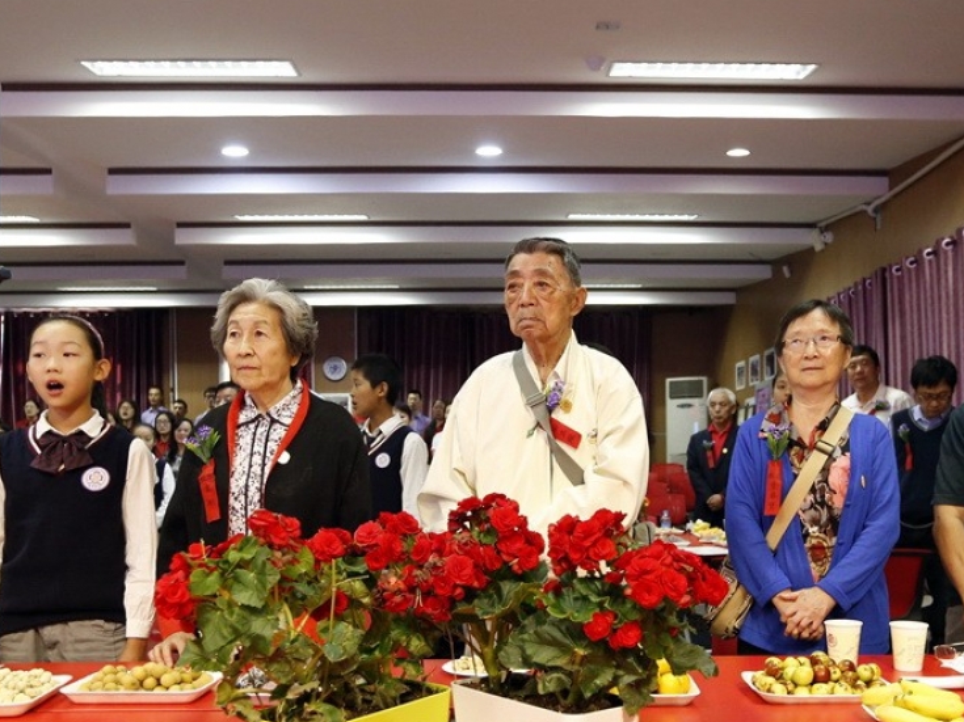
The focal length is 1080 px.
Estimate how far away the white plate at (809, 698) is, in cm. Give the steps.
Opposite edges: (740, 677), (859, 702)
Real span ≈ 21.4 cm
Span in the image = √((859 - 740)² + (702 - 677)²) = 122 px
Depth = focal length × real span / span in the image = 1080 × 21.4 / 122 = 189.4 cm
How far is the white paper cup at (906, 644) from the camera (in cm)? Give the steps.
Opposite edges: (909, 620), (909, 674)
Real span ≈ 10.5 cm
Span in the image = 674 - 620 = 54 px
Depth = focal length × real span / span in the image = 1080 × 10.5 / 54 = 210.0 cm
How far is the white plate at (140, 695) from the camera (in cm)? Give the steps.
Opposite edges: (59, 691), (216, 686)
Real span ≈ 28.0 cm
Span in the image = √((216 - 59)² + (691 - 686)²) = 157 px
Depth = focal length × real span / span in the image = 1080 × 28.0 / 157 = 192.6 cm
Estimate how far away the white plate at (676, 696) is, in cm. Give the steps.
Opposite edges: (650, 704), (692, 677)
Real span ≈ 8.7 cm
Span in the image = √((692 - 650)² + (704 - 677)²) = 50 px
Depth = focal length × real span / span in the image = 1080 × 8.7 / 50 = 187.9 cm
